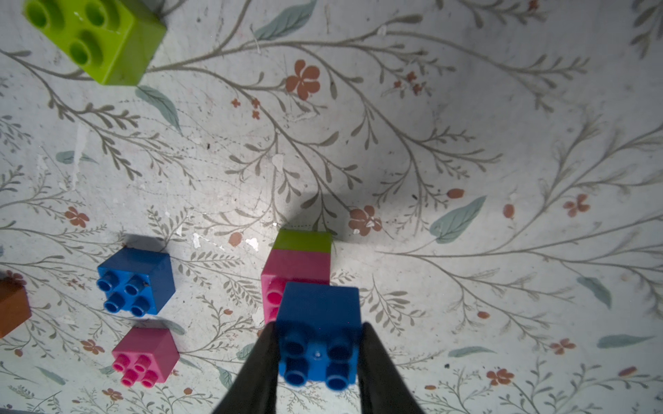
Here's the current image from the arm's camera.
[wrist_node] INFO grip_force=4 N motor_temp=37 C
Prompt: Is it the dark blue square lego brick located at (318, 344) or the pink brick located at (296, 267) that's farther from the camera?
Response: The pink brick

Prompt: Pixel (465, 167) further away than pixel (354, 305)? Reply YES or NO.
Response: YES

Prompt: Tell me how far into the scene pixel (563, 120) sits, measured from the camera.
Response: 10.7 centimetres

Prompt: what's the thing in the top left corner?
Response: It's a lime green toy brick with round studs.

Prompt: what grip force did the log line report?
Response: The log reported a grip force of 4 N.

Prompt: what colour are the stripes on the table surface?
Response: No stripes, it's leaves and flowers.

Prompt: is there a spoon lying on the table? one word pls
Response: No

